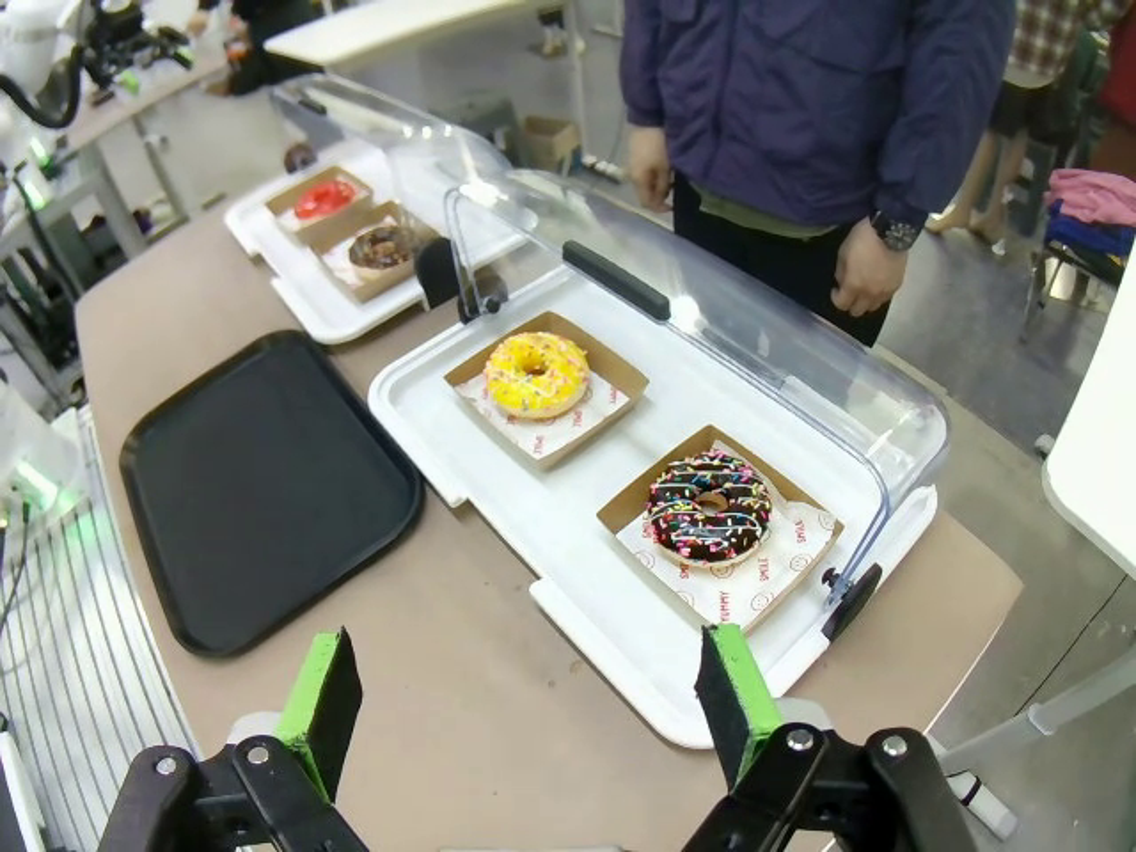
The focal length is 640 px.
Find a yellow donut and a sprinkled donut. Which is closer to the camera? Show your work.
Yellow donut: at (538, 371), depth ≈ 57.4 cm
Sprinkled donut: at (707, 506), depth ≈ 45.9 cm
Comparison: 45.9 < 57.4
Answer: sprinkled donut
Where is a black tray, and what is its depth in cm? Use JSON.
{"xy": [270, 487], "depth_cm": 56.4}
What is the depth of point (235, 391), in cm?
64.5
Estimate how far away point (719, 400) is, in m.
0.558
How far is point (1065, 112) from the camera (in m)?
1.466
